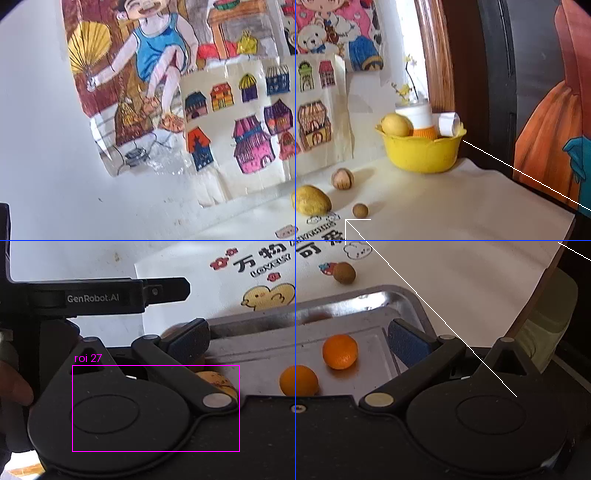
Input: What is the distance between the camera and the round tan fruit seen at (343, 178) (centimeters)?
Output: About 54.3 centimetres.
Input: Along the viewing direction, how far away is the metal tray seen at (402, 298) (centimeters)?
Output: About 28.1 centimetres.
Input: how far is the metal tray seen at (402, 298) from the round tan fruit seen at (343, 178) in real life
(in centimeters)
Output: About 33.1 centimetres.
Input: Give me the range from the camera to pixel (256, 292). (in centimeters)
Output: About 37.1 centimetres.
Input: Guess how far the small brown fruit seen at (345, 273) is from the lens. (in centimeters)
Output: About 34.2 centimetres.
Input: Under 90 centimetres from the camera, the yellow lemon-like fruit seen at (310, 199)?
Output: Yes.
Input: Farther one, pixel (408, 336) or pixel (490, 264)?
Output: Pixel (490, 264).
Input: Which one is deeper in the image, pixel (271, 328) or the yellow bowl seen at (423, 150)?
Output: The yellow bowl seen at (423, 150).
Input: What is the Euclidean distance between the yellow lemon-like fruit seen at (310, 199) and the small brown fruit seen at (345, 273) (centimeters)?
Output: About 17.6 centimetres.
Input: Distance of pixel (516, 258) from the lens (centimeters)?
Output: About 30.3 centimetres.
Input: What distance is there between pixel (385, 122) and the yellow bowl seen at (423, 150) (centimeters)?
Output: About 9.6 centimetres.
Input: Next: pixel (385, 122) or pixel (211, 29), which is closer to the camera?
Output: Pixel (211, 29).
